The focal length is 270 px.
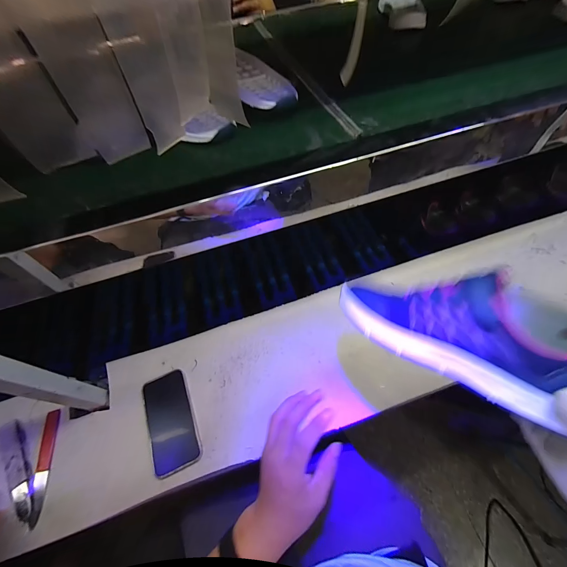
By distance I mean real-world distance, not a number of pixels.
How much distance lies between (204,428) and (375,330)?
0.364 m

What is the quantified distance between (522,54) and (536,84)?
8.11 inches

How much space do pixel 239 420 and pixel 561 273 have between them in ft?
2.423

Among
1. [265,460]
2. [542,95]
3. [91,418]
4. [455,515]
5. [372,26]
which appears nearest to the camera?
[265,460]

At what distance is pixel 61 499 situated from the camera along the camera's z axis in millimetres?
430

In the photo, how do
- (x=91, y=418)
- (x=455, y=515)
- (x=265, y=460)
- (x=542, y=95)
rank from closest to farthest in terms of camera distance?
(x=265, y=460) < (x=542, y=95) < (x=91, y=418) < (x=455, y=515)

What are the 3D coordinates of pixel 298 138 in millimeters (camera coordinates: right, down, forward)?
(23, -223, 412)

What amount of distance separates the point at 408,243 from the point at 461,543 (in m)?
1.000

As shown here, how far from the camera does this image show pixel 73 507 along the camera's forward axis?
42.3cm

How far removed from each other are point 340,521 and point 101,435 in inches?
18.73

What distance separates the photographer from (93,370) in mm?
615

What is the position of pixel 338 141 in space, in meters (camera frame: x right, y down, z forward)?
(0.081, -0.209, 0.395)

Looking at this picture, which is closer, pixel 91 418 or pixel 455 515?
pixel 91 418

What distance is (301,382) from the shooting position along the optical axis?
1.669 feet

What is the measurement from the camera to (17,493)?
42.8 cm

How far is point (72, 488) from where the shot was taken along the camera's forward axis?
1.435 feet

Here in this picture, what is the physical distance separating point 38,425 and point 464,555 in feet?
4.106

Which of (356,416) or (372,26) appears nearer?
(356,416)

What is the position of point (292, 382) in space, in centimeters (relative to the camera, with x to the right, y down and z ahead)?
(1.7, 18.8, 51.0)

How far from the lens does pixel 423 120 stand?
403 mm

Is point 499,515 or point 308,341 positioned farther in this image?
point 499,515

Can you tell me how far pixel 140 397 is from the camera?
19.65 inches

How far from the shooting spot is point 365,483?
0.546 meters
